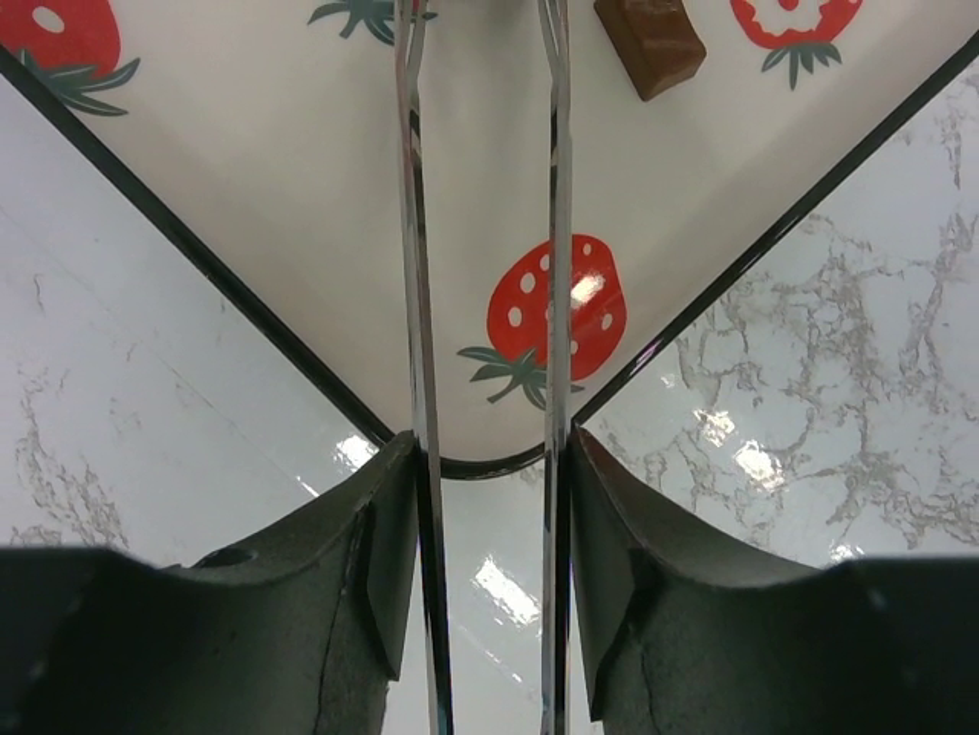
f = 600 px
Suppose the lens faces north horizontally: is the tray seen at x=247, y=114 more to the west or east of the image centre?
west
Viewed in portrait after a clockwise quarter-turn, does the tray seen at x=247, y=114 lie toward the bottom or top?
top
